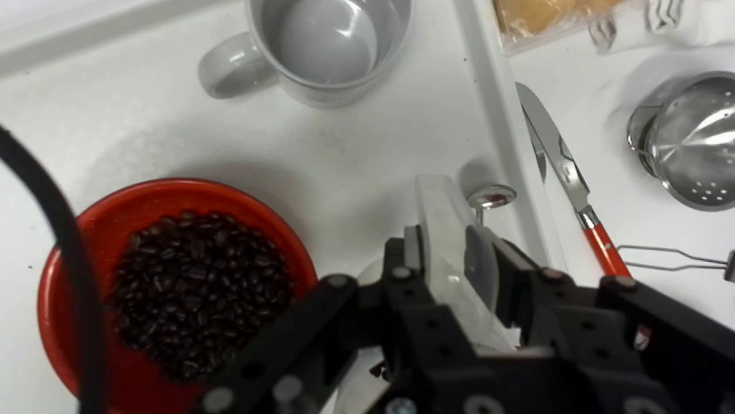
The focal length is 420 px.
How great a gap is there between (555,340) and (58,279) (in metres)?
0.278

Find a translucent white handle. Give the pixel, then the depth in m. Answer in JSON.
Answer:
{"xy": [439, 199], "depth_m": 0.171}

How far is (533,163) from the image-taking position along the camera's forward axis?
0.974 ft

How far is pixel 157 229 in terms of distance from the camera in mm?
283

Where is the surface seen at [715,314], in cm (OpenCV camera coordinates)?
(29.7, 9.1, 35.9)

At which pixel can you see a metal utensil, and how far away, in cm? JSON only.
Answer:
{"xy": [492, 196], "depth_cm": 31.0}

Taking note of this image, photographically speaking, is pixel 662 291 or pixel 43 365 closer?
pixel 43 365

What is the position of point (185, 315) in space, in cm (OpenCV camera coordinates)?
(-12.1, 7.3, 28.2)

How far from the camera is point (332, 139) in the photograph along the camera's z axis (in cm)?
30.7

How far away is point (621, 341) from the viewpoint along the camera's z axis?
0.093m

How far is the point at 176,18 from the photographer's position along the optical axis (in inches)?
10.92

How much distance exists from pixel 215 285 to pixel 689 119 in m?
0.358

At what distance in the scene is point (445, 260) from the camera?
5.59 inches

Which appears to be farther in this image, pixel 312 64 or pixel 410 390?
pixel 312 64

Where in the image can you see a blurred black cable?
(75, 269)

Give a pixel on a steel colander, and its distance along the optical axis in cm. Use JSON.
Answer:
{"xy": [703, 138], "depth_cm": 30.8}

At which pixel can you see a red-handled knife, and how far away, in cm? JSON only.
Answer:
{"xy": [605, 250], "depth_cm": 33.2}

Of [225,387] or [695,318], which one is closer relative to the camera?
[225,387]

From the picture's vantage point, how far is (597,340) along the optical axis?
94 mm

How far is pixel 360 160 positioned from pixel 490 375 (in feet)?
0.796

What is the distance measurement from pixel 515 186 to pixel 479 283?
0.193 m

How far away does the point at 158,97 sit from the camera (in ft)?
0.943
